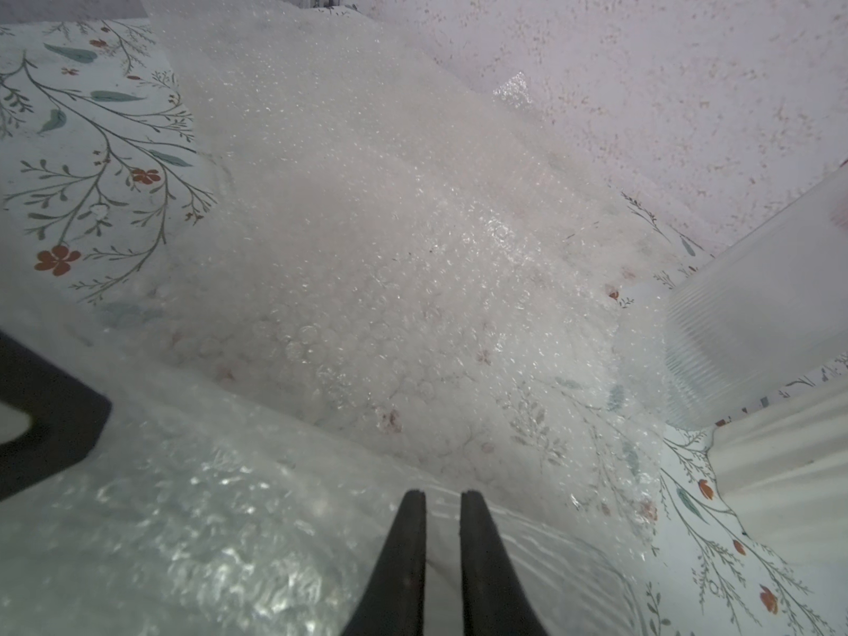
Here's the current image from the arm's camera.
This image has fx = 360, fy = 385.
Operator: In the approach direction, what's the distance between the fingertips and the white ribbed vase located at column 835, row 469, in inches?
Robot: 2.8 inches
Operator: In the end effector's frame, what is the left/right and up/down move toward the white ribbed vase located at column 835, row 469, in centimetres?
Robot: 20.6 centimetres right, 6.5 centimetres down
